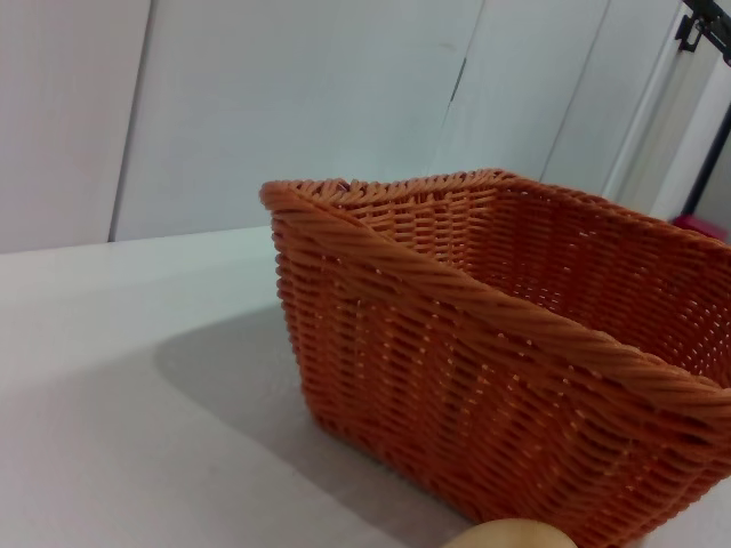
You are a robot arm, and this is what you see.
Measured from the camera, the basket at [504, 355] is 221 millimetres away.
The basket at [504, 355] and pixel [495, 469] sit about 53 millimetres from each other.
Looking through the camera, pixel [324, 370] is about 287 millimetres away.
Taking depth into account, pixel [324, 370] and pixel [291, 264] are 49 millimetres apart.
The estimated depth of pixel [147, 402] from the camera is 294 millimetres.
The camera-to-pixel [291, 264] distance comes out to 268 millimetres.
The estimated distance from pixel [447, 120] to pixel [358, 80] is 190 millimetres.
